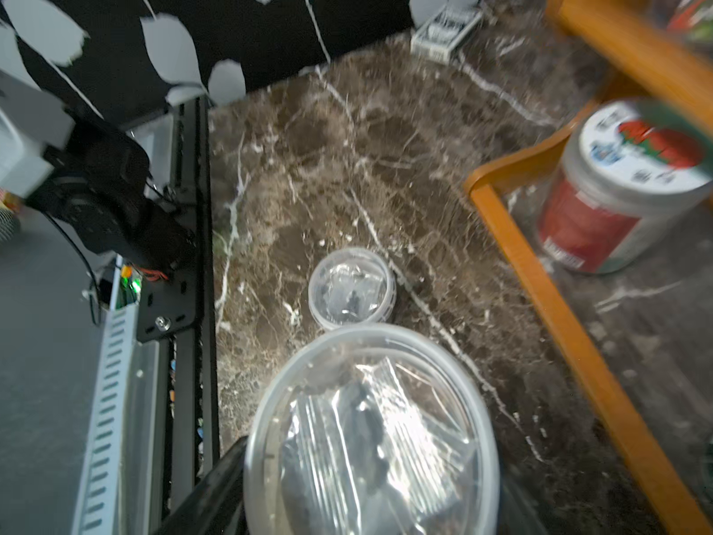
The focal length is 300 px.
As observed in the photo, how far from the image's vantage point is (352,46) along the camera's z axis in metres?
0.533

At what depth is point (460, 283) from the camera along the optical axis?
0.281 m

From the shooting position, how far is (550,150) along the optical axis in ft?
0.919

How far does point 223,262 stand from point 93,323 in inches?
6.06

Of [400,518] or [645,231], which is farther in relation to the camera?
[645,231]

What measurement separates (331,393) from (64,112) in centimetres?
32.3

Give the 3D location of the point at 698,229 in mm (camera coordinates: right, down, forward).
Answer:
(299, -31, 255)

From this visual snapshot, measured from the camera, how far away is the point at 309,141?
419mm

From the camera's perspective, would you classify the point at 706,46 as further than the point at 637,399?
No

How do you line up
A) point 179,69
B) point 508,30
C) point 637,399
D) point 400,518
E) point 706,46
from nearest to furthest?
point 400,518, point 706,46, point 637,399, point 508,30, point 179,69

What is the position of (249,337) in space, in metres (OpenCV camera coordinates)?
(-0.107, 0.066, 0.302)

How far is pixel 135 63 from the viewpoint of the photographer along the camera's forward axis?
1.577ft

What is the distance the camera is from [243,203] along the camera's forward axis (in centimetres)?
39.0

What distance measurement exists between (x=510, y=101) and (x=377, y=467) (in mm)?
422

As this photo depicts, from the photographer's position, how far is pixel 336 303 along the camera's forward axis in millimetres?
233

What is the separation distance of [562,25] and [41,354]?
55.7 centimetres

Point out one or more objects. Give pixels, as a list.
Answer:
- clear lidded cup (372,430)

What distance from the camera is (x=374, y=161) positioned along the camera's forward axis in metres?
0.375
